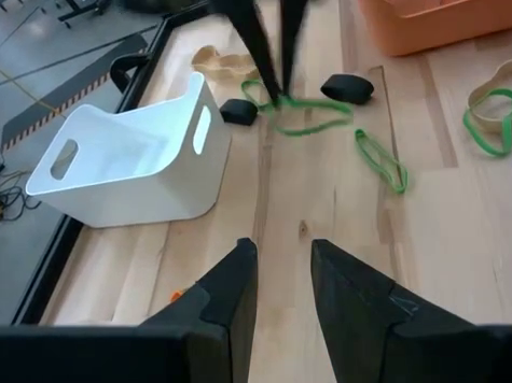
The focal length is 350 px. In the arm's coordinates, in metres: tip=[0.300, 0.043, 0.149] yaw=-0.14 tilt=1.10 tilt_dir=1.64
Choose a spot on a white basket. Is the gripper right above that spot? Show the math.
White basket: pixel (140, 176)
Spot straight below the gripper: (363, 374)
Error right in the image ~ -0.142 m
Error up in the image ~ 0.145 m
Image right, in the arm's axes = (cos(yaw), sin(yaw)) = (cos(-0.14), sin(-0.14)) = (0.990, -0.140)
Image up, in the arm's axes = (-sin(yaw), cos(yaw)) = (0.140, 0.990)
Move = error right * image right + error up * image up = -0.142 * (0.990, -0.140) + 0.145 * (0.140, 0.990) = (-0.120, 0.163) m
Goal = tip + move = (0.300, 0.043) + (-0.120, 0.163) = (0.180, 0.206) m
Length of the move = sqrt((-0.120)**2 + 0.163**2) = 0.202 m
Lined up (within 0.02 m)? 0.202 >= 0.02, so no
